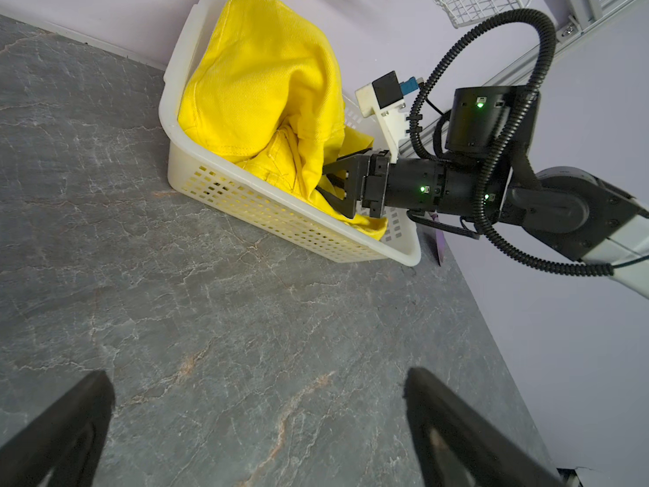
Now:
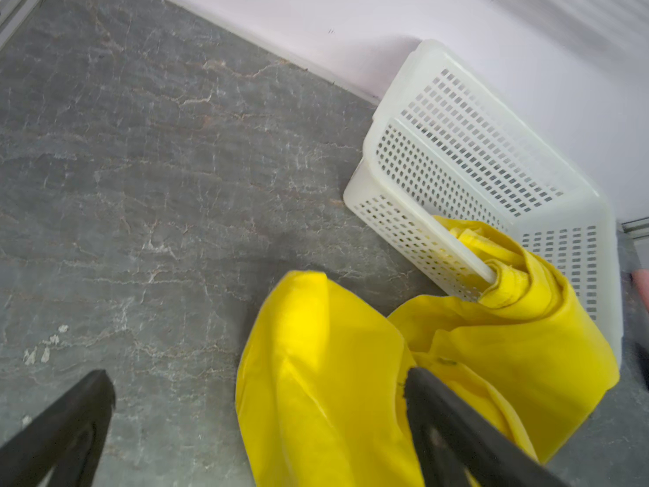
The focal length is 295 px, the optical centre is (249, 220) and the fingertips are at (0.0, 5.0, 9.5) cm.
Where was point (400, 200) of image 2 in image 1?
[217, 166]
